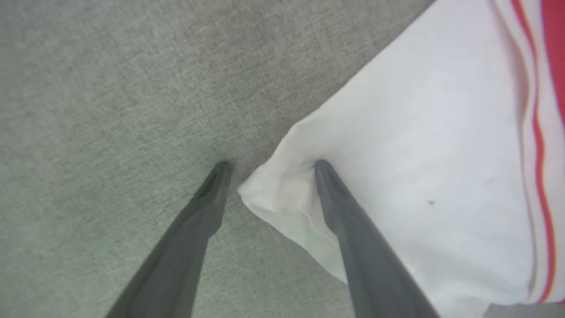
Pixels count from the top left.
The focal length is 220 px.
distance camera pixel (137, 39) Close to 7.5 cm.
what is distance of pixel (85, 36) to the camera It's 7.5 cm away.
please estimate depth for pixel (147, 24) That's 7.3 cm.
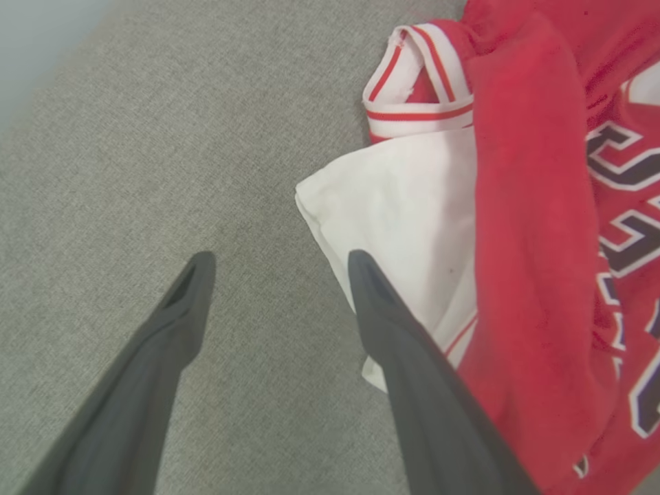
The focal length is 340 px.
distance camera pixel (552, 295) Close to 11.3 cm.
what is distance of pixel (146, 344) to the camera It's 6.7 cm away.
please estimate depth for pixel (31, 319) That's 17.0 cm.
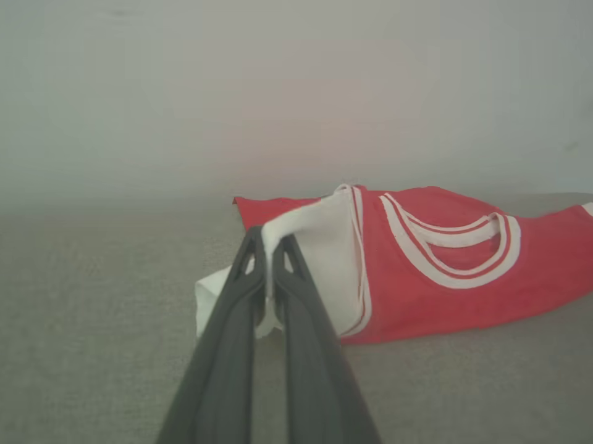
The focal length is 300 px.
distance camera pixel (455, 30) Close to 39.1 cm.
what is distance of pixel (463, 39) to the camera It's 40.1 cm away.
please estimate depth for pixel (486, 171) That's 56.7 cm.
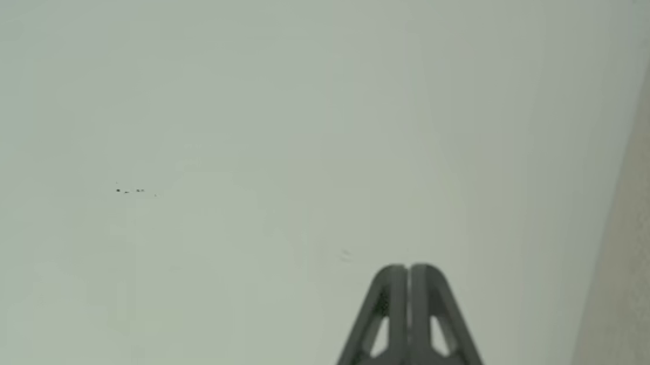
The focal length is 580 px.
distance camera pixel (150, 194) Close to 63.5 cm.
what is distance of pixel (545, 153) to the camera It's 56.6 cm away.
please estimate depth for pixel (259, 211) That's 62.6 cm.
